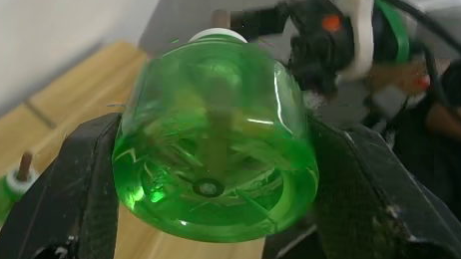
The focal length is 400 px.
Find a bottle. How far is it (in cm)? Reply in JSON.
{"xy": [214, 140], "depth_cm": 8.0}
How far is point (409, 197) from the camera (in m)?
0.063
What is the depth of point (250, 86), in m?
0.088
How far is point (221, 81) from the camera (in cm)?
8.8
